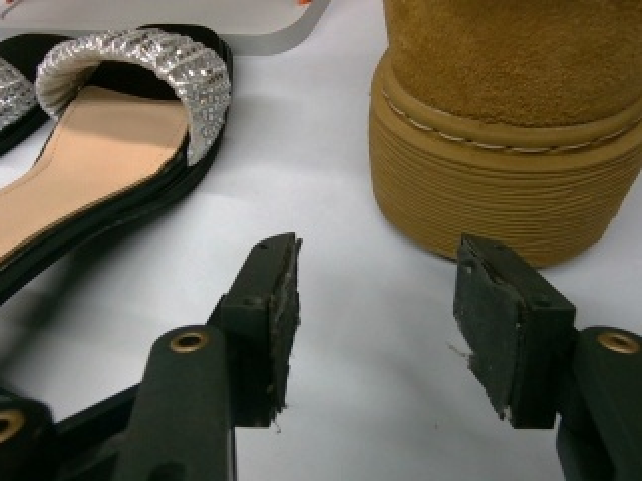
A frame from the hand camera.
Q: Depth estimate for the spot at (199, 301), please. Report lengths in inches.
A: 6.1 in
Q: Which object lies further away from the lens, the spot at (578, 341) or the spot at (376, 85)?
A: the spot at (376, 85)
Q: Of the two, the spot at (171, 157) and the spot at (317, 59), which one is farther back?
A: the spot at (317, 59)
